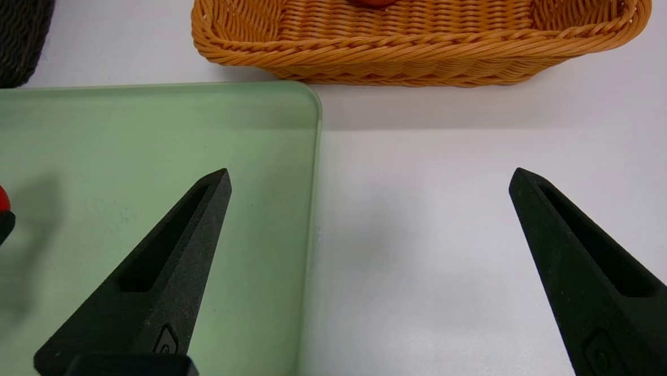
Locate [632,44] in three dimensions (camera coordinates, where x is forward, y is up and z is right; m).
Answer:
(0.310, 0.122, 0.255)

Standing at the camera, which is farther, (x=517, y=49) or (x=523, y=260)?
(x=523, y=260)

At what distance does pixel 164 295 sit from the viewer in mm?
70

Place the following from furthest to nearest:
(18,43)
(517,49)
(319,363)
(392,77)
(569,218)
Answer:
(18,43) > (392,77) > (319,363) > (517,49) > (569,218)

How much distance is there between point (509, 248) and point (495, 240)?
0.45 inches

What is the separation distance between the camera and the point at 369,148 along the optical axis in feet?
1.019

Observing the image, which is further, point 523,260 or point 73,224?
point 73,224

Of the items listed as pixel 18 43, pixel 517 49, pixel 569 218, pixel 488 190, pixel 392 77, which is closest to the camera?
pixel 569 218

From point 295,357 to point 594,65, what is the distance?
340 mm

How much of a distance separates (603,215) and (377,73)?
8.00 inches

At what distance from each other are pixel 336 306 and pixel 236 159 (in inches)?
5.94

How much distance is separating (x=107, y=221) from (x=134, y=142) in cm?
7.7

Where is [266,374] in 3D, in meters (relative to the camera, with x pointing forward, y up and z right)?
(0.261, -0.135, -0.048)

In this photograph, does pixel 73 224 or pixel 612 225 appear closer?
pixel 612 225

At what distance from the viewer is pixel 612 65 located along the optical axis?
0.306 m

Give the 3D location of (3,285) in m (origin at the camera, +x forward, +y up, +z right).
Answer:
(0.312, -0.083, -0.283)

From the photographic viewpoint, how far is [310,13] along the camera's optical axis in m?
0.346

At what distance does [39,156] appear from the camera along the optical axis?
0.351 meters

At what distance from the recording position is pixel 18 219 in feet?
1.089

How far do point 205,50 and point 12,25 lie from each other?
25.4 centimetres

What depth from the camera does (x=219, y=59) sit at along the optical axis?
25.8 centimetres

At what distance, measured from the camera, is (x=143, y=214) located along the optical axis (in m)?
0.317

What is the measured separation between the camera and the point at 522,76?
291 mm
